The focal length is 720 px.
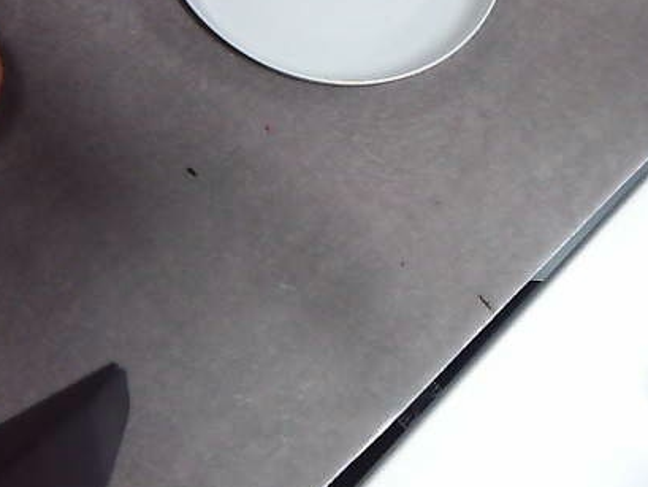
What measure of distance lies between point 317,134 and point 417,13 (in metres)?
0.09

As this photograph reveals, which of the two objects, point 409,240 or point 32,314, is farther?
point 409,240

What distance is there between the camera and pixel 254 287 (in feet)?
1.15

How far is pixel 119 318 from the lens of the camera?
0.34 metres

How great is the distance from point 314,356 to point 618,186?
7.43 inches

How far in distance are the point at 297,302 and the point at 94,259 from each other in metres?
0.10

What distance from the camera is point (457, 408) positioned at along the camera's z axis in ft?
1.13

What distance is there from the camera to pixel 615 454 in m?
0.35

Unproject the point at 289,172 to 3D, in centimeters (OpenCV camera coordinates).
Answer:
(-1.7, -3.6, 36.4)

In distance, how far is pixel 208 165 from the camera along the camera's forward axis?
0.36 meters

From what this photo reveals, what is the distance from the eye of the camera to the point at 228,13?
0.38m

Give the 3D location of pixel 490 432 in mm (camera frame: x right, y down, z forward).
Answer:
(80, 90, 343)

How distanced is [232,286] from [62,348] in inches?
3.03

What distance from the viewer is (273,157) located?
36.5 cm

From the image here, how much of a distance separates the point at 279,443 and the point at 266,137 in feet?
0.48

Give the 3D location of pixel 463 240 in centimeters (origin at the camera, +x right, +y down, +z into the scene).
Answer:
(7.1, -0.1, 36.5)

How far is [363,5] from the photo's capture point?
385 mm

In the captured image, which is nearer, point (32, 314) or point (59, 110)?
point (32, 314)

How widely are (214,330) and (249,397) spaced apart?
3.5cm

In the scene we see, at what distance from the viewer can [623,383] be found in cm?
35.4
